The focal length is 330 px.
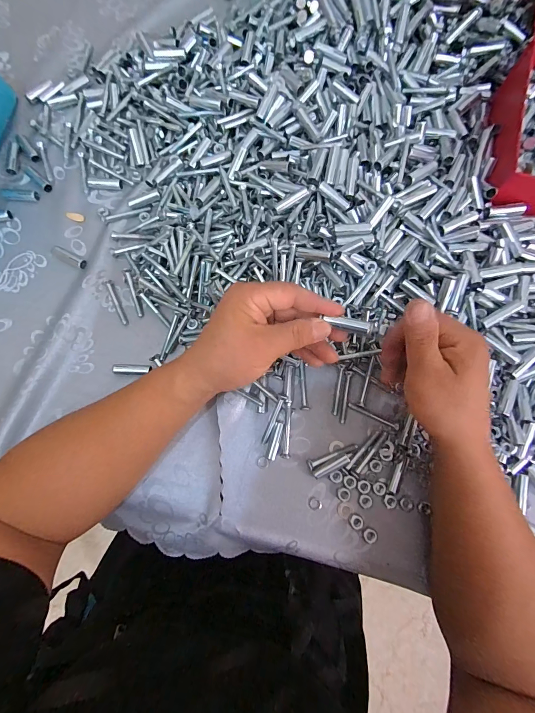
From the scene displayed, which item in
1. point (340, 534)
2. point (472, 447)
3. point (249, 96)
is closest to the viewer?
point (472, 447)

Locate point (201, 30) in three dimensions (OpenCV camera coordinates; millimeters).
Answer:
(-87, -427, 428)

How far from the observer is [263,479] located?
33.6cm

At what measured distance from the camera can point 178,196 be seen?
1.260 feet

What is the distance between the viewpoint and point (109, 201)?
15.73 inches

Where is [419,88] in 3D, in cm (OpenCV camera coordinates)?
(19.3, -34.1, 41.5)

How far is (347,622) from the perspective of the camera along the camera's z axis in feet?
1.537

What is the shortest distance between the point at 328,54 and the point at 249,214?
239mm

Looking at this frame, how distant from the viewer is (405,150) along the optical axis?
362mm

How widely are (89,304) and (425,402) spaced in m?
0.355

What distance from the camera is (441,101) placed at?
406mm

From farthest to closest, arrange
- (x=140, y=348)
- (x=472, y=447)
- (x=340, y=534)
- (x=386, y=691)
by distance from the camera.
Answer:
(x=386, y=691)
(x=140, y=348)
(x=340, y=534)
(x=472, y=447)

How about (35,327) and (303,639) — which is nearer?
(35,327)

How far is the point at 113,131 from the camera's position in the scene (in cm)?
41.1

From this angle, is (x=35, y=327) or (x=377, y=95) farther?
(x=377, y=95)

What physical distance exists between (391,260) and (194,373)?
241 millimetres

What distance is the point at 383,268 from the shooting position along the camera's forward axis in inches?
14.09

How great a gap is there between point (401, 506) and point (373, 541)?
4.5cm

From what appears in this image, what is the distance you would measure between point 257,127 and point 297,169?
0.078 meters

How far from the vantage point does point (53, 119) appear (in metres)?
0.418

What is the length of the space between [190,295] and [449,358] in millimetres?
257

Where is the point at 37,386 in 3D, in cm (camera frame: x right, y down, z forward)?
(-24.3, 3.2, 34.6)

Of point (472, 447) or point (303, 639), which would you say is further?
point (303, 639)
